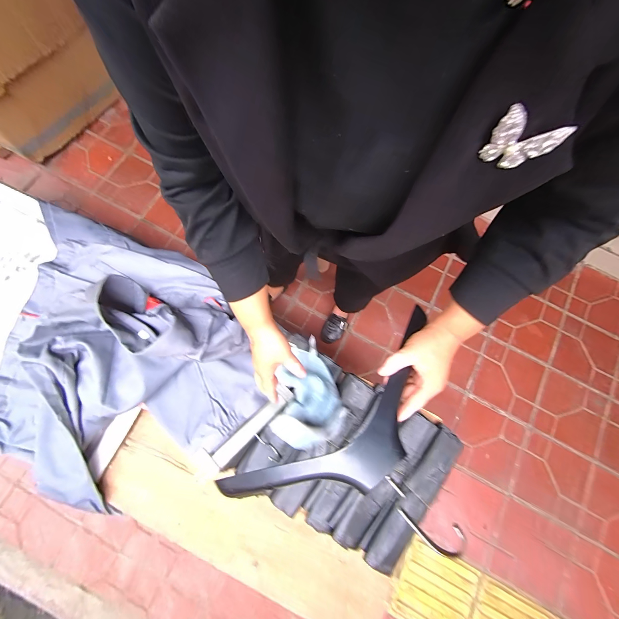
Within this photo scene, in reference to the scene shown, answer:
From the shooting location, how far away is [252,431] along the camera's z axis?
0.613 m

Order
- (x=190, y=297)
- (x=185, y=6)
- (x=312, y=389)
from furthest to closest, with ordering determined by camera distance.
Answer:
1. (x=190, y=297)
2. (x=312, y=389)
3. (x=185, y=6)

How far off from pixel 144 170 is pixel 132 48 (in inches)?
64.84

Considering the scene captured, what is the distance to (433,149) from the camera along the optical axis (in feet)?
0.558

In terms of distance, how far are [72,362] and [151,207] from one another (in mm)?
1071

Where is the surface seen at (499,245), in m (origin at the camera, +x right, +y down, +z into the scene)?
(0.233, -0.079, 0.325)

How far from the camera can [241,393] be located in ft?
2.034

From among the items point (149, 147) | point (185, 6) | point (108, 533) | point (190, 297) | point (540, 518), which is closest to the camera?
point (185, 6)

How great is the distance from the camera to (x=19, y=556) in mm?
1059

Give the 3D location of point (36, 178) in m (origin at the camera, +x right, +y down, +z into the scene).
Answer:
(-1.428, -0.686, 1.386)

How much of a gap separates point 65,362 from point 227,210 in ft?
1.831

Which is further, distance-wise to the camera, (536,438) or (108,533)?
(536,438)

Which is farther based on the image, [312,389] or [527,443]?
[527,443]

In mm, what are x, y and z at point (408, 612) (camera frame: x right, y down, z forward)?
(414, 1262, 1106)

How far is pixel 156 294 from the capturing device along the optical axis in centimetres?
66.8

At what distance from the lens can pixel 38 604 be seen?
1.019 metres

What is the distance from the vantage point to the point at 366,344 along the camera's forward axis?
4.193 ft

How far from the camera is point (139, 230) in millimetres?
1366

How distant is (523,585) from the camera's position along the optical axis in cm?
110.6

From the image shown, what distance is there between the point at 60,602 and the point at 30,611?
0.635 ft

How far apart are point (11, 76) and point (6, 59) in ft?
0.187

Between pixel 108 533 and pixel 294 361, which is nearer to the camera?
pixel 294 361

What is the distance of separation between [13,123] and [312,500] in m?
2.008
